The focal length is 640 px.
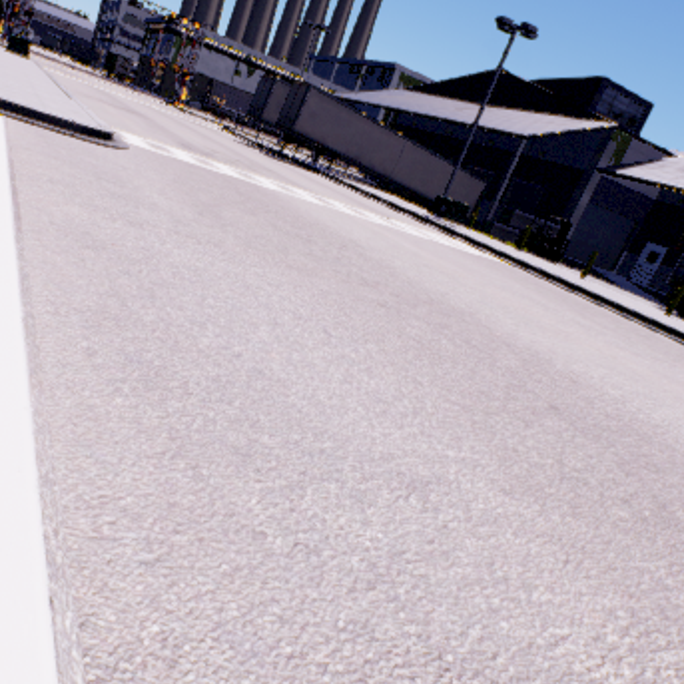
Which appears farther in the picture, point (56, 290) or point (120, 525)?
point (56, 290)

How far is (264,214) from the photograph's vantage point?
12635 mm

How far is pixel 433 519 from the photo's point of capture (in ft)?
11.3

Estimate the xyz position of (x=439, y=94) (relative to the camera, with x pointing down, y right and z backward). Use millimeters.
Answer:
(-19778, 7519, -53145)

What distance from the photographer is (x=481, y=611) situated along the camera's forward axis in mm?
2829

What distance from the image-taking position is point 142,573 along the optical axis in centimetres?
220

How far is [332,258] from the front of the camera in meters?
10.5

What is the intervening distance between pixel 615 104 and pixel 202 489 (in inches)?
1809

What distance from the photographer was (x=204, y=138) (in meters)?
31.2

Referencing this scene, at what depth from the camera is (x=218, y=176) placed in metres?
16.4

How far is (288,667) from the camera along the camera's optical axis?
6.81 feet

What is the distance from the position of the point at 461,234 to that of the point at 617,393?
763 inches

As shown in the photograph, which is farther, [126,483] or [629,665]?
[629,665]

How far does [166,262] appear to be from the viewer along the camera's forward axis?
6387mm

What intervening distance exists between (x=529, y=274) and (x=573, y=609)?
21.0 meters

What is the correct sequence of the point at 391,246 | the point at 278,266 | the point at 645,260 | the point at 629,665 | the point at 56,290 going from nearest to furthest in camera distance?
the point at 629,665
the point at 56,290
the point at 278,266
the point at 391,246
the point at 645,260

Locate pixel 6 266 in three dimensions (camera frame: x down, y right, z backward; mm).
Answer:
(-567, -2515, -4551)

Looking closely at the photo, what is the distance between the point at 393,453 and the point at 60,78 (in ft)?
134

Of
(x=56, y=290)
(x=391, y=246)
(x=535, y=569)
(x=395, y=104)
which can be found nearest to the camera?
(x=535, y=569)

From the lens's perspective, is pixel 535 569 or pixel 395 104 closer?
pixel 535 569

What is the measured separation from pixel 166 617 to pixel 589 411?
235 inches

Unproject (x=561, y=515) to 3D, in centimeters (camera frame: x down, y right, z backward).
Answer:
(110, 136, -417)

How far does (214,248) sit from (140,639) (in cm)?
640
